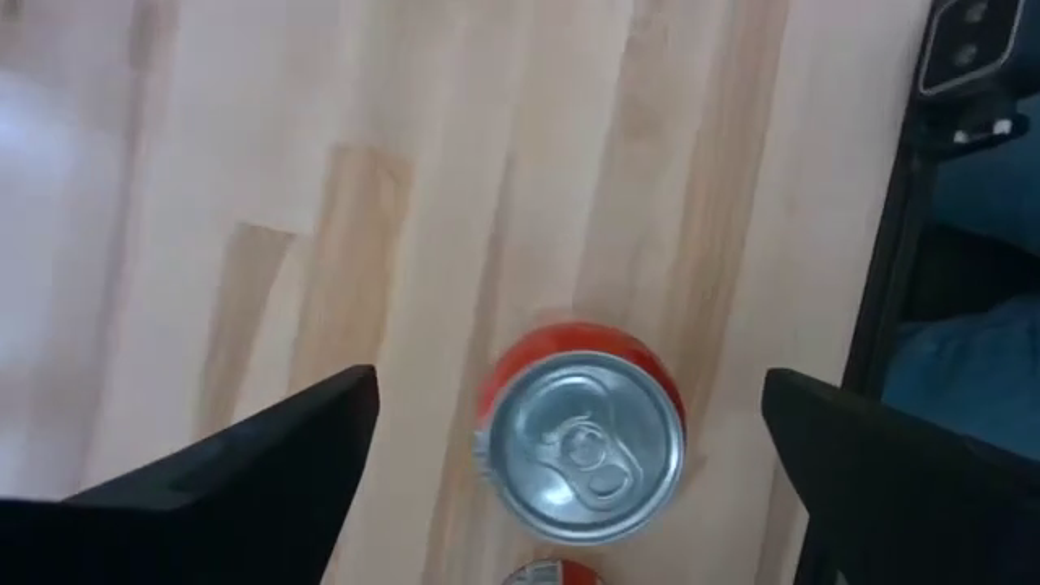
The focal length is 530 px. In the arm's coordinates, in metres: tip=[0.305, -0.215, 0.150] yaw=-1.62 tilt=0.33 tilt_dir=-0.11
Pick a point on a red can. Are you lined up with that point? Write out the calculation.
Red can: pixel (580, 442)
Spot straight below the gripper: (559, 365)
Gap right in the image: about 0.006 m
Gap up in the image: about -0.022 m
Image right, in the arm's axes = (cos(yaw), sin(yaw)) = (cos(-1.62), sin(-1.62)) = (-0.049, -0.999)
Image up, in the arm's axes = (-sin(yaw), cos(yaw)) = (0.999, -0.049)
Move = gap right * image right + gap up * image up = 0.006 * (-0.049, -0.999) + (-0.022) * (0.999, -0.049) = (-0.022, -0.005) m
Target = tip + move = (0.305, -0.215) + (-0.022, -0.005) = (0.283, -0.220) m
Length of the move = sqrt((-0.022)^2 + (-0.005)^2) = 0.023 m
Lined up (within 0.02 m)? 0.023 >= 0.02, so no
